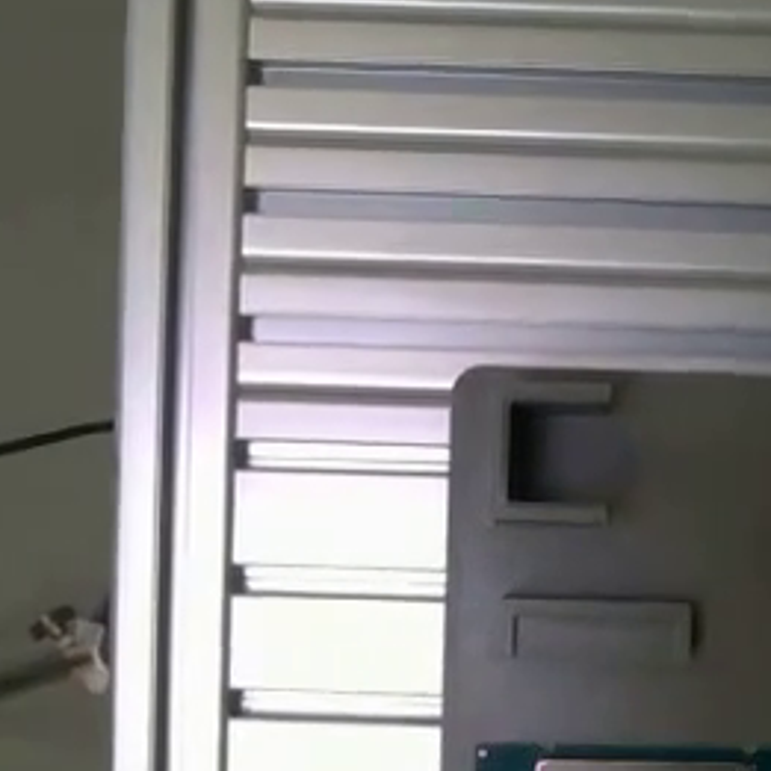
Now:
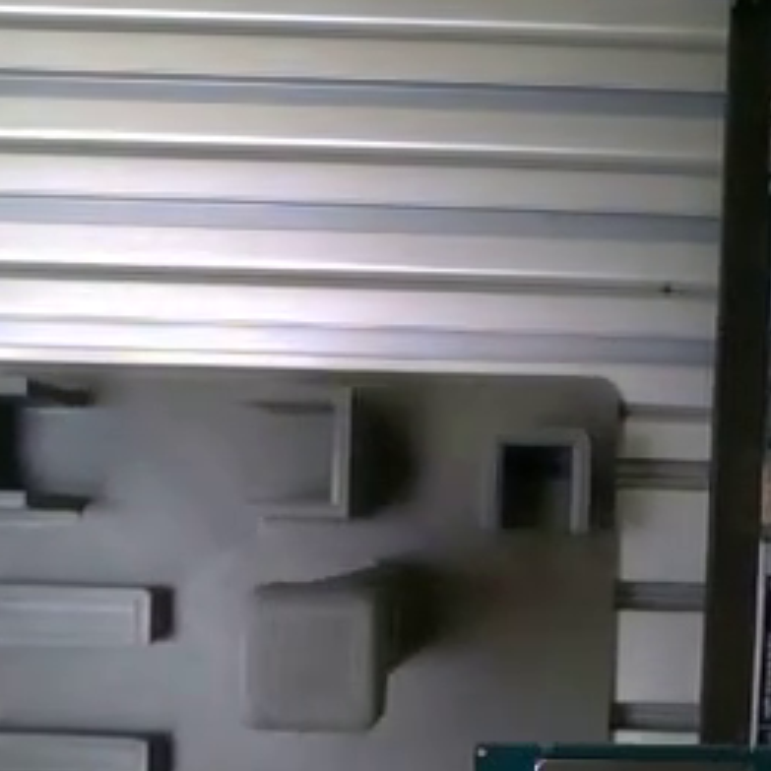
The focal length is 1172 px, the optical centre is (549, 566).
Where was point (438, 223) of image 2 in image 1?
out of view
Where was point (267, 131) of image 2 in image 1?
out of view
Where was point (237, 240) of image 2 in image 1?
[758, 245]
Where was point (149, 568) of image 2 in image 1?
[674, 582]
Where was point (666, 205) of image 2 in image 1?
out of view
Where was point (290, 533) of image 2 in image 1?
out of view
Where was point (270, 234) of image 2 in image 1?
out of view
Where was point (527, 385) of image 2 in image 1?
out of view
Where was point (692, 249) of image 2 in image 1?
out of view
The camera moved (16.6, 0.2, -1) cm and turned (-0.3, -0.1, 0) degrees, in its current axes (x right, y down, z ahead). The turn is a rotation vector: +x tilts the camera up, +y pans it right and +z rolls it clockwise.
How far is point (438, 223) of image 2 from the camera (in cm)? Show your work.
In image 1: out of view, so can't triangulate
Estimated depth ≈ 37.5 cm
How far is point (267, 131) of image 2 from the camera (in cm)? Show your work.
In image 1: out of view, so can't triangulate
Estimated depth ≈ 37.4 cm
